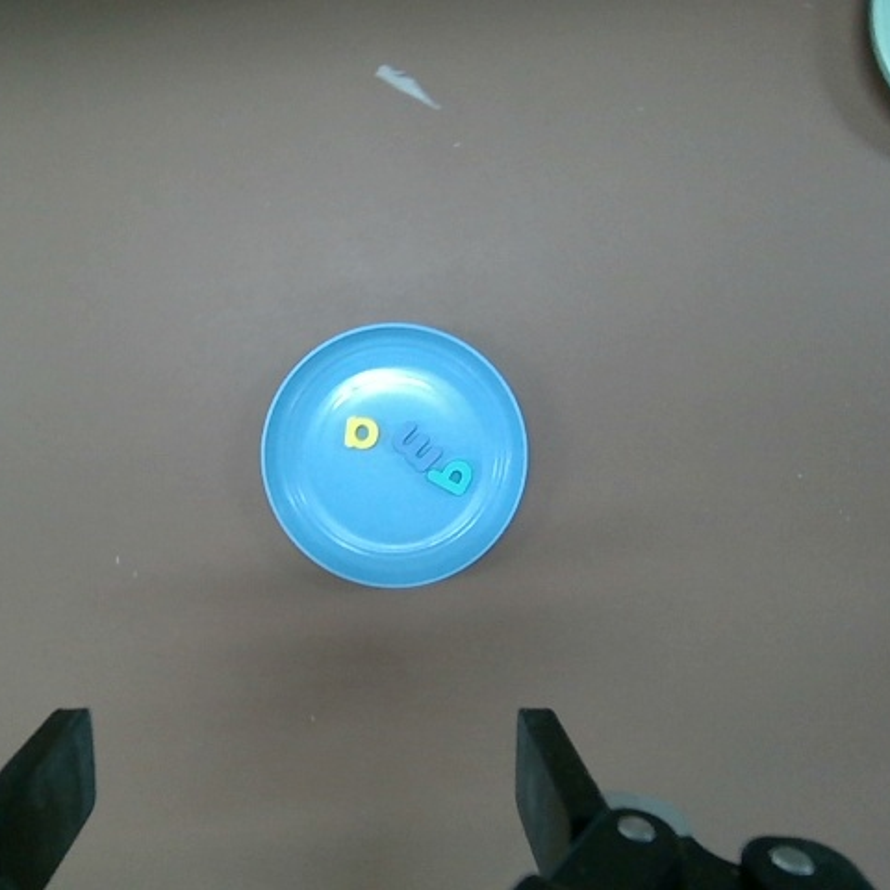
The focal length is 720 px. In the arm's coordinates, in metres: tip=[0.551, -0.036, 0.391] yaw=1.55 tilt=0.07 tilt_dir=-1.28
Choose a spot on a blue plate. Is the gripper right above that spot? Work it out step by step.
Blue plate: pixel (394, 445)
Where the gripper would land: (372, 478)
Error right in the picture ≈ 0.016 m
Error up in the picture ≈ 0.025 m
Picture right, in the arm's axes = (cos(yaw), sin(yaw)) = (cos(1.55), sin(1.55)) = (0.021, 1.000)
Picture up, in the arm's axes = (-sin(yaw), cos(yaw)) = (-1.000, 0.021)
Move = error right · picture right + error up · picture up = 0.016 · (0.021, 1.000) + 0.025 · (-1.000, 0.021) = (-0.025, 0.017) m
New position = tip + move = (0.551, -0.036) + (-0.025, 0.017) = (0.526, -0.019) m
Distance to move = √((-0.025)² + 0.017²) = 0.030 m
Lined up (within 0.02 m)? 0.030 ≥ 0.02, so no
